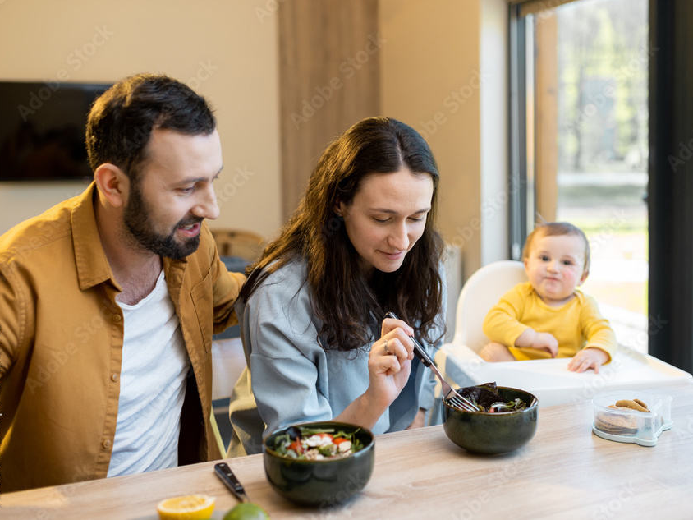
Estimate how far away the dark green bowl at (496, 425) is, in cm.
112.6
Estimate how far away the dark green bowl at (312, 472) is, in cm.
95.8
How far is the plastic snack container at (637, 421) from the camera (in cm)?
122.7
